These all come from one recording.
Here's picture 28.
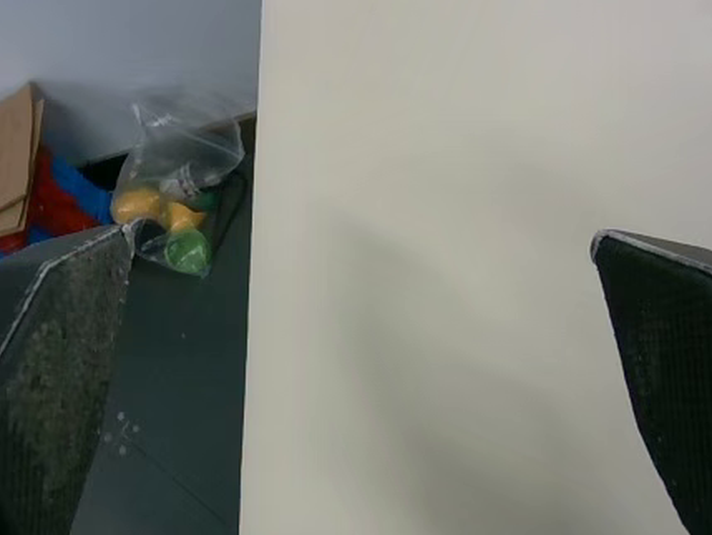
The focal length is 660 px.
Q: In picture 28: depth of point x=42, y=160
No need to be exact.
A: 869 millimeters.
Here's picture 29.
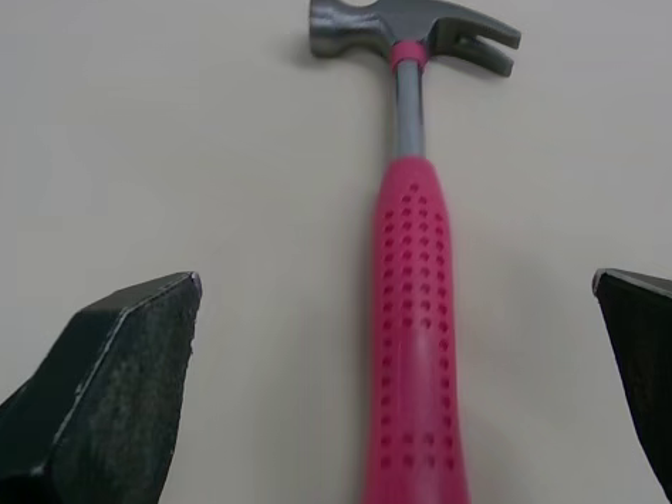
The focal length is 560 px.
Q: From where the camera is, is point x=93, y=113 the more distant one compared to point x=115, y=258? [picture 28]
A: Yes.
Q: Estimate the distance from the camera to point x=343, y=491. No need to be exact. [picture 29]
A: 125 millimeters.
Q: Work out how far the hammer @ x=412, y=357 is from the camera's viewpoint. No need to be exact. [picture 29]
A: 130 millimeters.
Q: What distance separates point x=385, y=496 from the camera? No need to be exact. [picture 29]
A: 116 millimeters.
